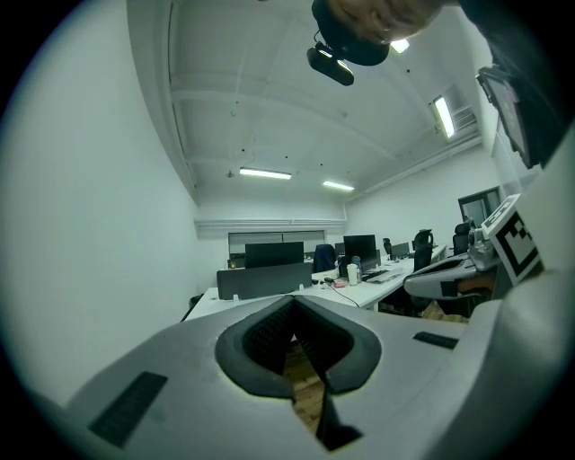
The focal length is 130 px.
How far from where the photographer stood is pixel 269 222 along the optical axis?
4.01m

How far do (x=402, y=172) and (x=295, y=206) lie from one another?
348.6 centimetres

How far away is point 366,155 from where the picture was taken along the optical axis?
127.24 inches

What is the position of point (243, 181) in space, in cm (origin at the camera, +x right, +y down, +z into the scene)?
(-143.0, -144.8, 388.4)

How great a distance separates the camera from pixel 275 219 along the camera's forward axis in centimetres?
397.1

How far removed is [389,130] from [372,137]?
1.449 ft

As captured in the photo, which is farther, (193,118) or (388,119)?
(388,119)

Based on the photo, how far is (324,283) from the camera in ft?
3.99

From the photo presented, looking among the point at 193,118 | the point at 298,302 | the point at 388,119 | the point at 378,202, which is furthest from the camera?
the point at 378,202

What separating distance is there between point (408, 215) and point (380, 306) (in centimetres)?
291.3

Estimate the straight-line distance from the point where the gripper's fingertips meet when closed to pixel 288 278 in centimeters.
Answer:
112.1

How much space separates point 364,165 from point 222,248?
4.93 m

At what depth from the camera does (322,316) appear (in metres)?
0.07

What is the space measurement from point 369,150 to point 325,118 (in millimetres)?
1758

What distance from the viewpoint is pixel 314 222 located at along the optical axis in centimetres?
456.4

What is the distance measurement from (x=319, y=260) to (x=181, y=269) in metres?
2.39

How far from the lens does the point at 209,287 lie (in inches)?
127.91

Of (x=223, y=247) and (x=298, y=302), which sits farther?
(x=223, y=247)

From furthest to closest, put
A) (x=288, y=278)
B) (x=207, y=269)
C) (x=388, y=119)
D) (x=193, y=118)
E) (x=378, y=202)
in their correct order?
1. (x=378, y=202)
2. (x=207, y=269)
3. (x=388, y=119)
4. (x=193, y=118)
5. (x=288, y=278)

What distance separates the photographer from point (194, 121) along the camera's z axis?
179.6 centimetres

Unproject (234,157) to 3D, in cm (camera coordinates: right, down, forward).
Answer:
(-135.3, -171.2, 287.2)

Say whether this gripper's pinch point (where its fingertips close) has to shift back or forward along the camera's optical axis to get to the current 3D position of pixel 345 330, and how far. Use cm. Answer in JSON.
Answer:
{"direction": "back", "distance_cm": 5.2}

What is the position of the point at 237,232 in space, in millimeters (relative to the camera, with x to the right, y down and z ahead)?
(-1595, 93, 3901)

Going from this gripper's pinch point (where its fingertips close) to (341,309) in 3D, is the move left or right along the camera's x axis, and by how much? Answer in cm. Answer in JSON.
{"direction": "right", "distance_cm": 2.6}

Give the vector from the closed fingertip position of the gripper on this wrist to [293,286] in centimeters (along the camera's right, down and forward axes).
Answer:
(1.5, 46.3, 105.7)

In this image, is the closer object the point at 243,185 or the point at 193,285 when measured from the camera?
the point at 193,285

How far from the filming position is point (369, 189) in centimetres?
402.9
